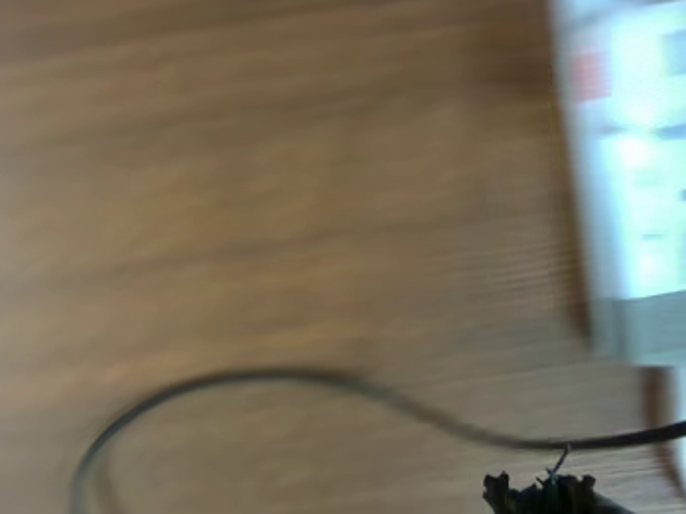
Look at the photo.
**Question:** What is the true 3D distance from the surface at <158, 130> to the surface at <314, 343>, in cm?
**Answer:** Around 11.9 centimeters

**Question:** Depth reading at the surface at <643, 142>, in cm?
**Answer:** Around 28.9 centimeters

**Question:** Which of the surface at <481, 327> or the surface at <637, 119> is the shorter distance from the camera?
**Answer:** The surface at <637, 119>

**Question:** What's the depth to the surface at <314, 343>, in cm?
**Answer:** Around 29.5 centimeters

